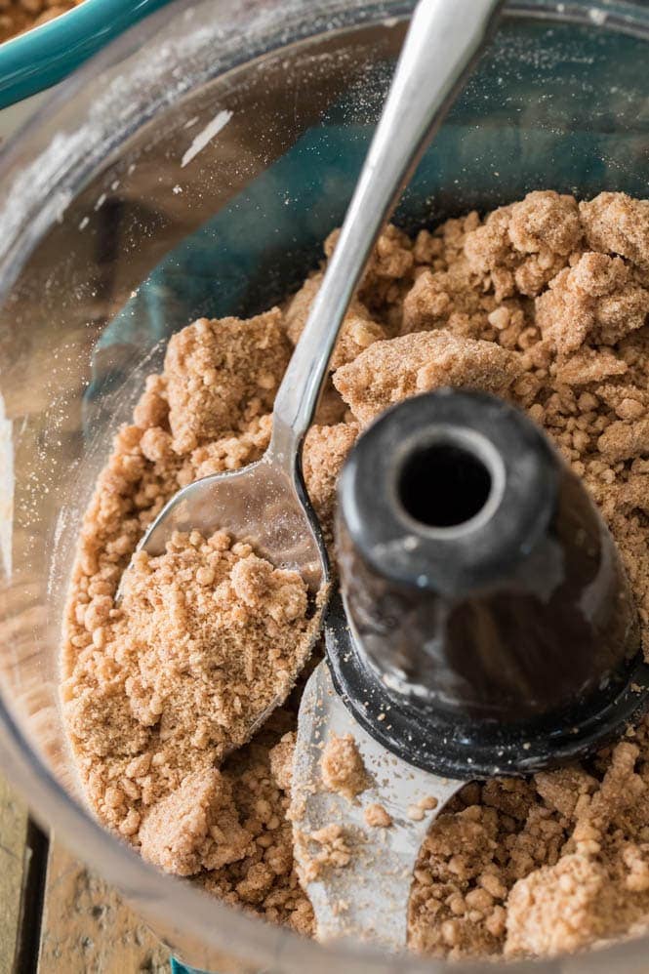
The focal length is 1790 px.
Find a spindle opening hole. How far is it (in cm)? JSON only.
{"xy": [444, 485], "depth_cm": 34.5}
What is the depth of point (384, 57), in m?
0.426
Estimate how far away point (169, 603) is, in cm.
40.8
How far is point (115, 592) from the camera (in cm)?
43.7
